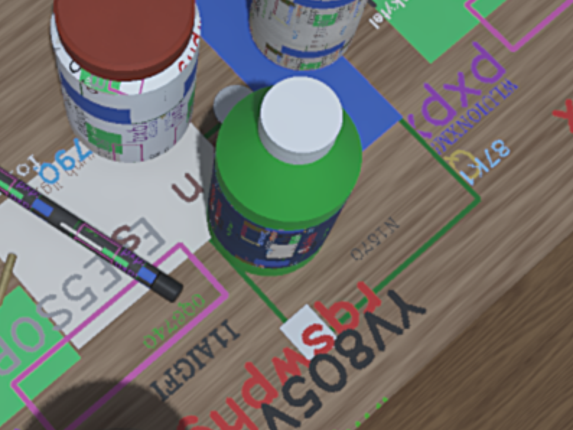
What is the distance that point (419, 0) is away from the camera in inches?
23.10

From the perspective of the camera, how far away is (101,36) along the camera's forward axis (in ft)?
1.457

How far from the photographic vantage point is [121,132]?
49.9 centimetres

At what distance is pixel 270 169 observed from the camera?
435 mm

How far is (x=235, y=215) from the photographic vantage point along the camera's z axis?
468 mm

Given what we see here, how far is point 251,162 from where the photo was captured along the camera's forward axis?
43.9 centimetres

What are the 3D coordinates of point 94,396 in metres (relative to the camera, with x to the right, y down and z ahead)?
(-0.087, 0.083, 0.509)

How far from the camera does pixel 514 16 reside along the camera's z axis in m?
0.590

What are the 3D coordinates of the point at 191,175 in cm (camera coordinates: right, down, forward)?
(-4.6, -1.9, 54.6)

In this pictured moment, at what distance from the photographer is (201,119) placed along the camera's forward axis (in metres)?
0.555

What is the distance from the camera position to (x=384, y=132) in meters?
0.563
